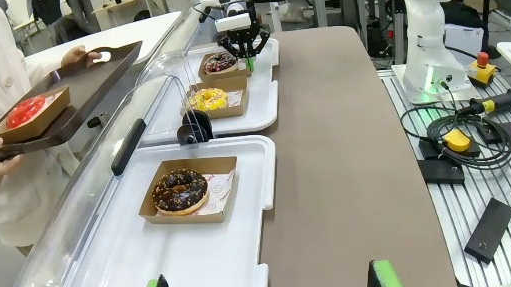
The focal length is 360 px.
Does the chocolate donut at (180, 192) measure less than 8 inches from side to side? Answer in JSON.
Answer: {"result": true}
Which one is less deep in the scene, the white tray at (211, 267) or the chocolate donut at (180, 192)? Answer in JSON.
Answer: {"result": "white tray"}
